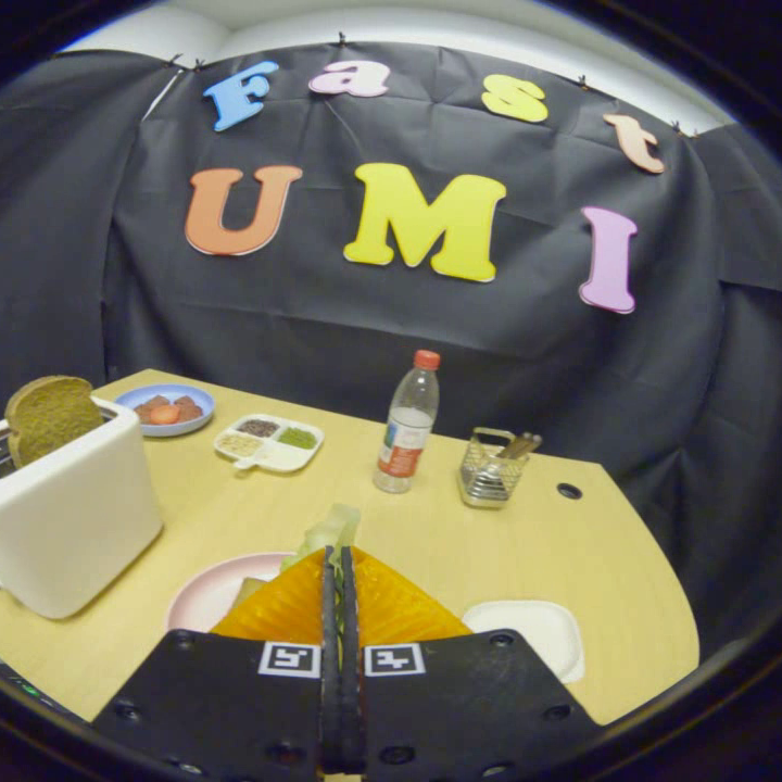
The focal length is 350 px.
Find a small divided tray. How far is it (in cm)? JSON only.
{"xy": [248, 443], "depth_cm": 53.8}
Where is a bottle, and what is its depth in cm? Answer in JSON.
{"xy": [416, 392], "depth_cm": 44.4}
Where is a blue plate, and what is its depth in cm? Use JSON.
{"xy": [171, 389], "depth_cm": 66.5}
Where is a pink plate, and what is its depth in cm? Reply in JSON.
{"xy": [204, 598], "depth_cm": 23.9}
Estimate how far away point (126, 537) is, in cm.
25.6
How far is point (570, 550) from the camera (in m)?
0.38
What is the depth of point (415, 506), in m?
0.47
